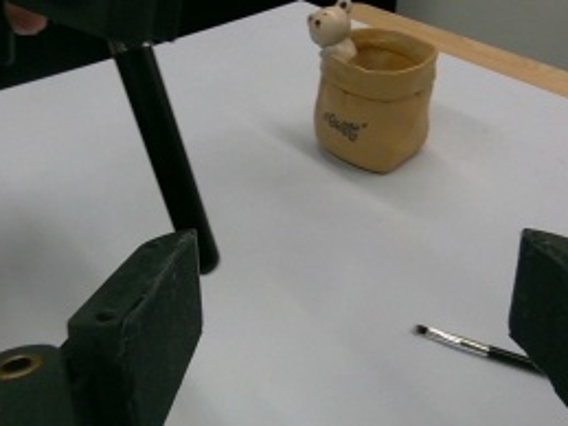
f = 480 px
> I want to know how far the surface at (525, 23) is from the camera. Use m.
Roughly 1.334 m.
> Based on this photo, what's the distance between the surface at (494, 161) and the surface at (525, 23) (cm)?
Roughly 123.6 cm.
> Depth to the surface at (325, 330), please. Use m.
It's roughly 0.241 m from the lens.
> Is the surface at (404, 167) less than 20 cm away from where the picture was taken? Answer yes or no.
No
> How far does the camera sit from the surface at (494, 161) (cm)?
34.1 cm or so.
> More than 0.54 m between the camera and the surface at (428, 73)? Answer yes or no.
No
